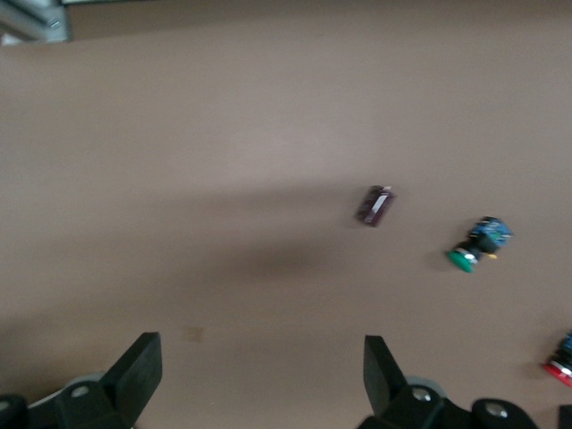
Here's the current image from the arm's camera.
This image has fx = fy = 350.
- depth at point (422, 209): 18.8 inches
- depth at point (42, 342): 20.2 inches
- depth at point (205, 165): 18.6 inches
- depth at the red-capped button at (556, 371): 19.4 inches
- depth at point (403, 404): 3.9 inches
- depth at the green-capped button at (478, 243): 18.2 inches
